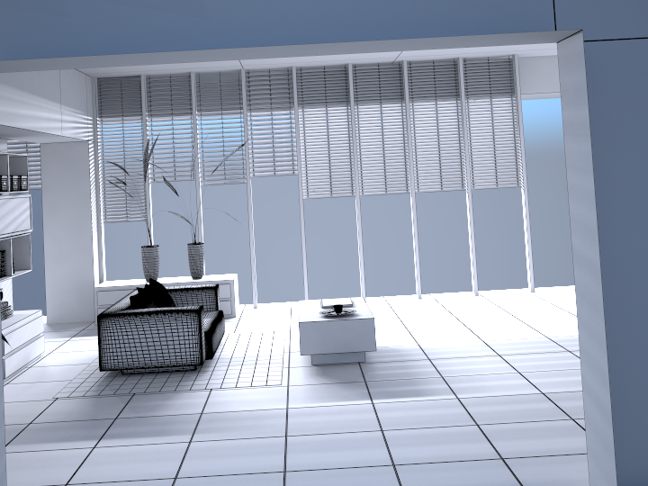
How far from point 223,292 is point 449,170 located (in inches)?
129

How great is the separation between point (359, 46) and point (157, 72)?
669 centimetres

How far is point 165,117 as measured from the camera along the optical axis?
426 inches

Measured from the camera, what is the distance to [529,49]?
9780 mm

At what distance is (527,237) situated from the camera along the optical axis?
404 inches

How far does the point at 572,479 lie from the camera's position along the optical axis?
4.30 meters

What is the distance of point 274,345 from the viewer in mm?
7932

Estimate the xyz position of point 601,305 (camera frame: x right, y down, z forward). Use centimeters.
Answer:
(125, 28, 370)

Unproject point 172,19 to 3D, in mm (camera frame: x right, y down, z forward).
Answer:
(-761, -1116, 3852)

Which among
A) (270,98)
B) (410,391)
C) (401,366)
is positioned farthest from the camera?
(270,98)

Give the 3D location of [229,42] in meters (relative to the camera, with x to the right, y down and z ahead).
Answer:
(-0.47, -1.00, 3.87)

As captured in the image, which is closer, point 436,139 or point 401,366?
point 401,366

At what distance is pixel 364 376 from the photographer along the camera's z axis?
21.5 ft

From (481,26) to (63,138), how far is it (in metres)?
6.30

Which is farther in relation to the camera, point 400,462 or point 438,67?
point 438,67

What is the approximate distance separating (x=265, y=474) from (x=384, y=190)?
6.14 meters

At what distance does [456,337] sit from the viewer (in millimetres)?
7887

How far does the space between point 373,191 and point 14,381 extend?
5.00 meters

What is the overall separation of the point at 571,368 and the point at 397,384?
1405 mm

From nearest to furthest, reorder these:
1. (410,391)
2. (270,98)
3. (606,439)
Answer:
(606,439), (410,391), (270,98)

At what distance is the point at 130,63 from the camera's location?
3790 millimetres

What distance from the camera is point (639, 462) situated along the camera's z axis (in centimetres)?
411

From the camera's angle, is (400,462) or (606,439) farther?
(400,462)
